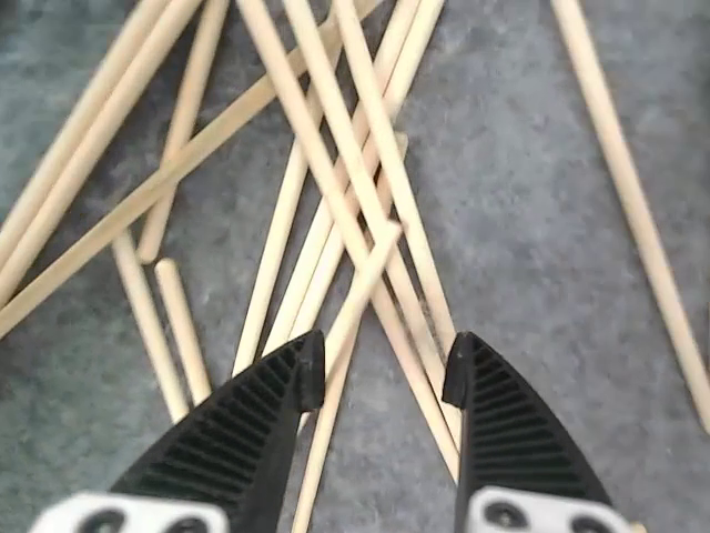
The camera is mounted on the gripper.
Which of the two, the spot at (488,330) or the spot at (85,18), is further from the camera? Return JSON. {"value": "spot at (488,330)"}
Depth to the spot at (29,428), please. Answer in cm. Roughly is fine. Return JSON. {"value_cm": 17}
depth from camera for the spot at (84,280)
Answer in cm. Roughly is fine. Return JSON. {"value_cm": 15}
